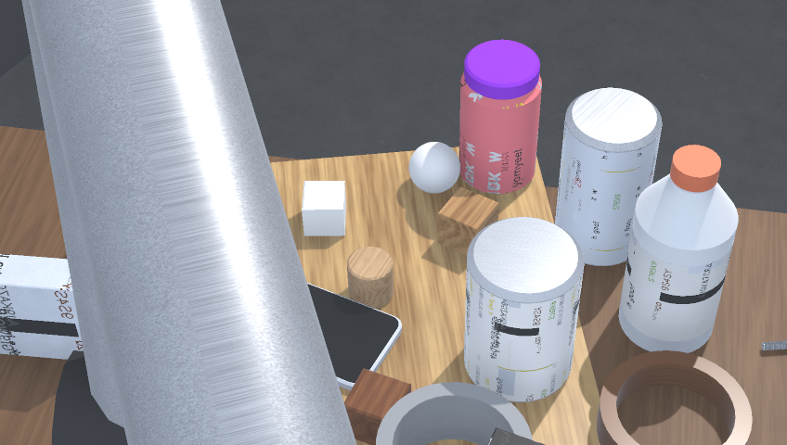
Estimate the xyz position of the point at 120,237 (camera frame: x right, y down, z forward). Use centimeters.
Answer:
(-8.8, 0.5, 42.8)

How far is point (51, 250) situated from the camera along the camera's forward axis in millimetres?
1004

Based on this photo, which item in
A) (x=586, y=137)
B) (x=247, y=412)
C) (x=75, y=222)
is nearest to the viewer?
(x=247, y=412)

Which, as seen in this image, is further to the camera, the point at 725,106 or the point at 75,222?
the point at 725,106

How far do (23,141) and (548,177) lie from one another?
4.369 feet

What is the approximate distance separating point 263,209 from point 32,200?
649mm

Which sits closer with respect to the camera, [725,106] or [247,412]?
[247,412]

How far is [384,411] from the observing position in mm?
852

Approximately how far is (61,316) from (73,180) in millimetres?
458

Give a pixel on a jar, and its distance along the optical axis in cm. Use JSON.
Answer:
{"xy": [499, 116], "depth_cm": 97.2}

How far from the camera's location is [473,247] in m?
0.848

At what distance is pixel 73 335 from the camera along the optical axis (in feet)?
2.981

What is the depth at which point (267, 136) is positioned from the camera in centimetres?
238.2

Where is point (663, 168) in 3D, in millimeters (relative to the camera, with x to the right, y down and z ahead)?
(466, -94, 2306)

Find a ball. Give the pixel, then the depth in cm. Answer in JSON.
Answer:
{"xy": [434, 167], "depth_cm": 101.0}

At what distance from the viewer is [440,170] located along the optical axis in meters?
1.011

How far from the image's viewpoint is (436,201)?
3.388ft

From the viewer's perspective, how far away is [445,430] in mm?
870

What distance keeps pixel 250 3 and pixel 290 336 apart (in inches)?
91.05
